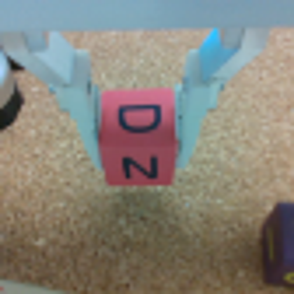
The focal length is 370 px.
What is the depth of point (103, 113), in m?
0.171
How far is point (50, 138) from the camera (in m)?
0.264
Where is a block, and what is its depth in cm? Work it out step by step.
Position in the image: (138, 141)
Edge pixels: (99, 136), (173, 136)
Apparent size = 173 - 99 = 74 px
True size ≈ 3.3 cm
Depth = focal length · true size / apparent size = 370 · 3.3 / 74 = 16.5 cm
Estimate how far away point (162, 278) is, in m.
0.208
